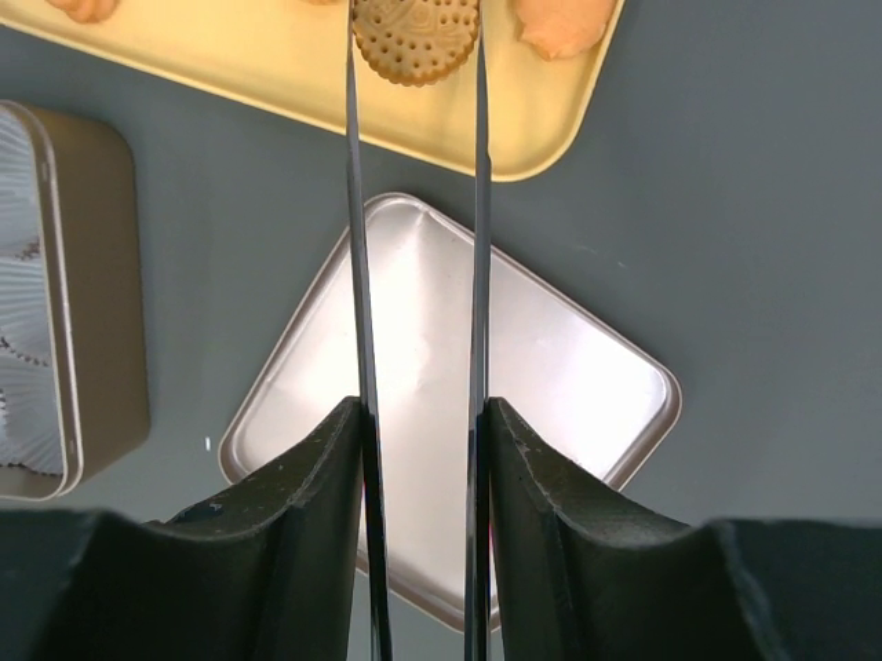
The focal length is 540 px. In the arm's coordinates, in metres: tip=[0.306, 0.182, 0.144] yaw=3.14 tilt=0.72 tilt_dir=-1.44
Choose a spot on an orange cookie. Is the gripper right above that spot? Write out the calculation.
Orange cookie: pixel (561, 28)
Going straight down, the gripper lands at: (460, 335)
Gap right in the picture: about 0.043 m
Gap up in the picture: about 0.137 m
Picture right, in the arm's axes = (cos(yaw), sin(yaw)) = (cos(3.14), sin(3.14)) = (-1.000, 0.002)
Picture up, in the arm's axes = (-sin(yaw), cos(yaw)) = (-0.002, -1.000)
Move = gap right * picture right + gap up * picture up = 0.043 * (-1.000, 0.002) + 0.137 * (-0.002, -1.000) = (-0.043, -0.137) m
Goal = tip + move = (0.306, 0.182) + (-0.043, -0.137) = (0.263, 0.045) m
Distance to move = sqrt((-0.043)^2 + (-0.137)^2) = 0.144 m
Lined up (within 0.02 m)? 0.144 >= 0.02, so no
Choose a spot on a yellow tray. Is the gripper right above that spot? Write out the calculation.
Yellow tray: pixel (270, 55)
Going straight down, the gripper lands at: (460, 335)
Gap right in the picture: about -0.091 m
Gap up in the picture: about 0.134 m
Picture right, in the arm's axes = (cos(yaw), sin(yaw)) = (cos(3.14), sin(3.14)) = (-1.000, 0.002)
Picture up, in the arm's axes = (-sin(yaw), cos(yaw)) = (-0.002, -1.000)
Move = gap right * picture right + gap up * picture up = -0.091 * (-1.000, 0.002) + 0.134 * (-0.002, -1.000) = (0.091, -0.134) m
Goal = tip + move = (0.306, 0.182) + (0.091, -0.134) = (0.397, 0.048) m
Distance to move = sqrt(0.091^2 + (-0.134)^2) = 0.162 m
Lined up (within 0.02 m)? 0.162 >= 0.02, so no
